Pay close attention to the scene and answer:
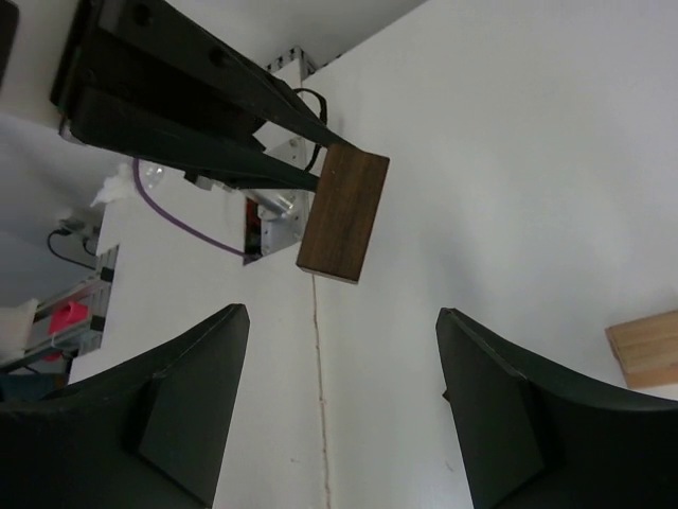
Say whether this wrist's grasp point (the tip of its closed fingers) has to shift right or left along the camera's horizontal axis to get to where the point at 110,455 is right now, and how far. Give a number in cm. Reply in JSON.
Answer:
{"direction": "left", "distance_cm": 3.4}

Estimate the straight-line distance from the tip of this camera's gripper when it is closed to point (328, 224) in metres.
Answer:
0.055

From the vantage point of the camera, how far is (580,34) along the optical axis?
1.583 ft

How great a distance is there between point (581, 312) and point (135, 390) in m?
0.396

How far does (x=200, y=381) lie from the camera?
102 mm

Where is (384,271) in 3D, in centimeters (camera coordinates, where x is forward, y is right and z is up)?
(51.1, 4.5, -1.5)

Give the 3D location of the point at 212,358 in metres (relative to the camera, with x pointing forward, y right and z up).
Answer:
(0.111, -0.036, -0.026)

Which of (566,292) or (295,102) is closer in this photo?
(295,102)

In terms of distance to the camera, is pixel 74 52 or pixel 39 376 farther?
pixel 39 376

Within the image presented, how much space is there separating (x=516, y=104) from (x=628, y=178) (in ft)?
0.526

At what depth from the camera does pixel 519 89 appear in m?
0.500

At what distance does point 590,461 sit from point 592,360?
1.174ft

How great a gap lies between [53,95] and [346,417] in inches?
15.85

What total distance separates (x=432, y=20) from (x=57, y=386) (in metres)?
1.065

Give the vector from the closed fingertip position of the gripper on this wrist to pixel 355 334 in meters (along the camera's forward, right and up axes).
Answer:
(0.352, 0.013, -0.068)

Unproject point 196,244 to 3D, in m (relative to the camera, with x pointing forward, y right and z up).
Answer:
(0.743, -0.268, 0.027)

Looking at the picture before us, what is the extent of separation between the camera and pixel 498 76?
52.4cm

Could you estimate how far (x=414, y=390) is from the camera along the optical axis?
43.7cm

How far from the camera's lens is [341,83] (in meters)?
0.692

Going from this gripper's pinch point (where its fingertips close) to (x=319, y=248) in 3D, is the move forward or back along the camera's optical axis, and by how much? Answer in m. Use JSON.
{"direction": "forward", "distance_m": 0.039}

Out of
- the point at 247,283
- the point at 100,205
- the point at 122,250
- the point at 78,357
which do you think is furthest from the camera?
the point at 100,205

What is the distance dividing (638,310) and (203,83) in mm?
379

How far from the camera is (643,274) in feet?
1.191

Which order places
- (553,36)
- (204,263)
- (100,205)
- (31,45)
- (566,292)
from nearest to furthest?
(31,45)
(566,292)
(553,36)
(204,263)
(100,205)

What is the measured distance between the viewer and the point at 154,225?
0.853 meters

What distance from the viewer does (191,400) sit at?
9.5 cm

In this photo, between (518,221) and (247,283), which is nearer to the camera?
(518,221)
